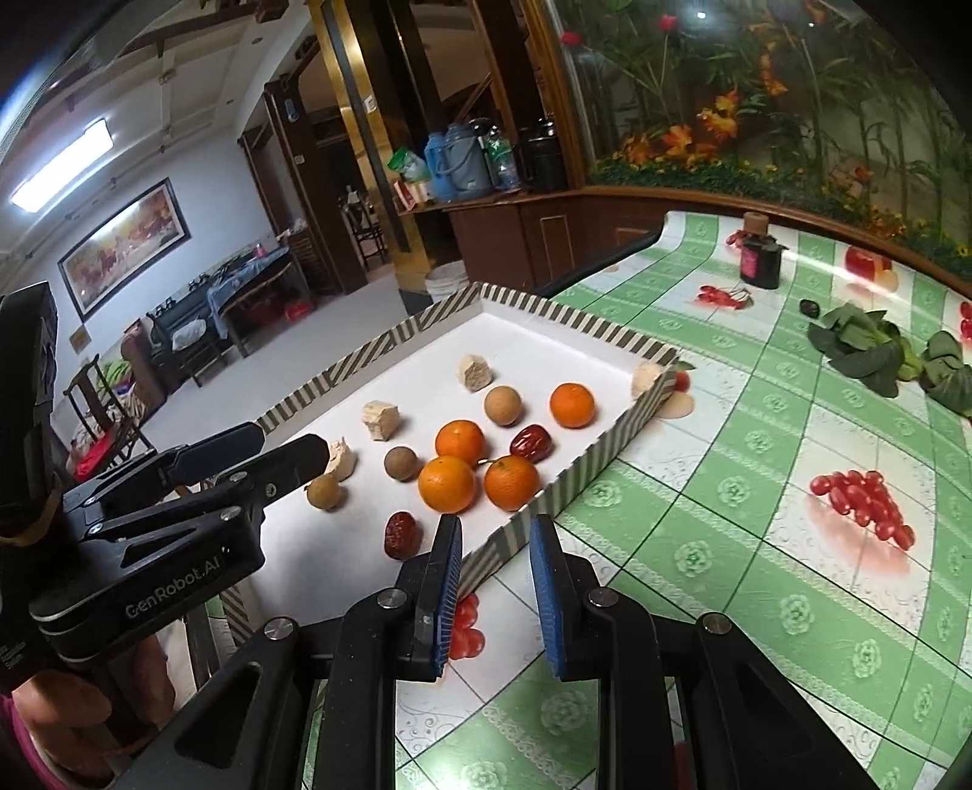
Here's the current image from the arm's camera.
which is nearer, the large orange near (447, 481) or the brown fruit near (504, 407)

The large orange is in front.

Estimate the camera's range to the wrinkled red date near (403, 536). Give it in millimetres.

Roughly 201 mm from the viewpoint.

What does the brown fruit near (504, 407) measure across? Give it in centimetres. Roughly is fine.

That'd be about 3 cm.

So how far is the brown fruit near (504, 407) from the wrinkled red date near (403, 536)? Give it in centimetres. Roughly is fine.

~11 cm

